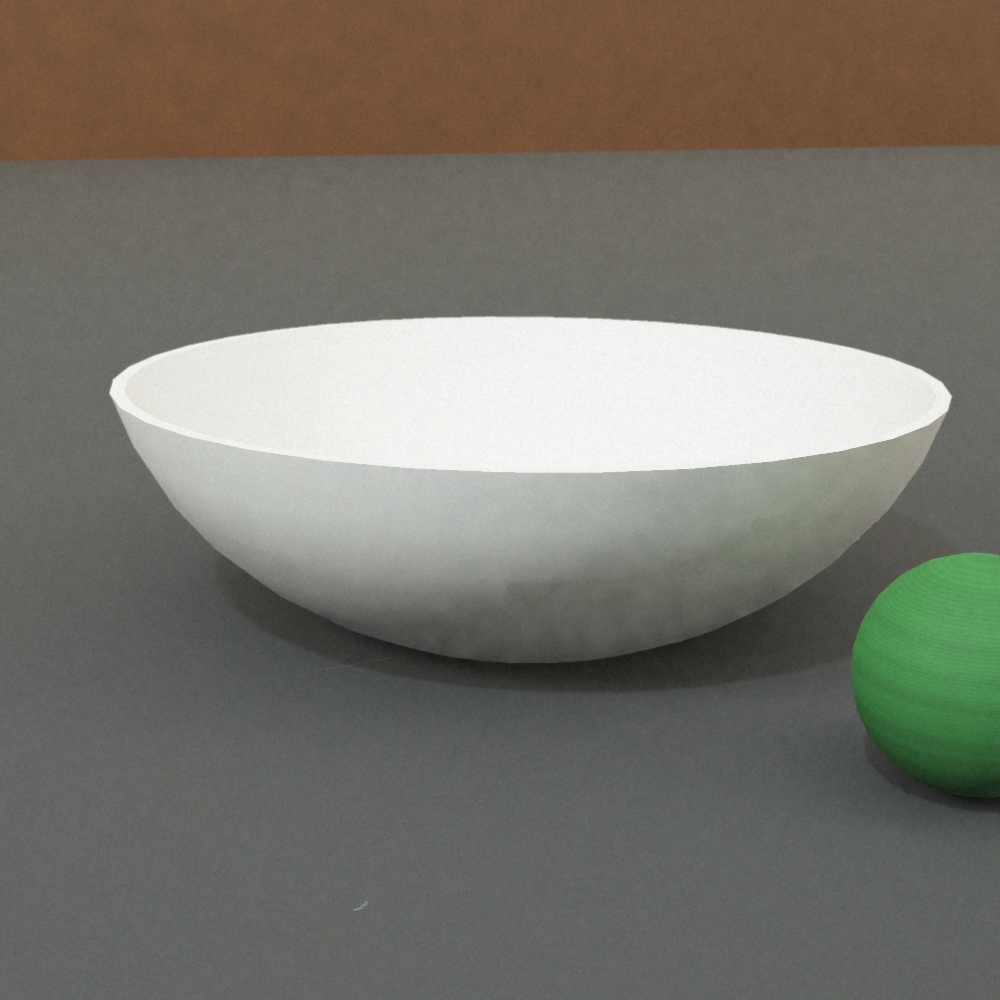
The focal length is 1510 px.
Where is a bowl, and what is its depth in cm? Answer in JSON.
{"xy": [529, 527], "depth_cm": 25.9}
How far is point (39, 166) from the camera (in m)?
2.417
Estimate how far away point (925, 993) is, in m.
0.200
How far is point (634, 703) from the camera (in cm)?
29.5
